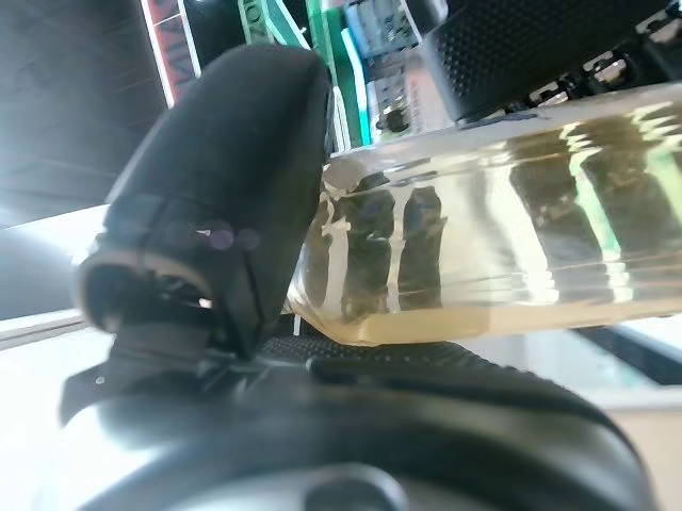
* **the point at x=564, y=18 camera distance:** 121 millimetres
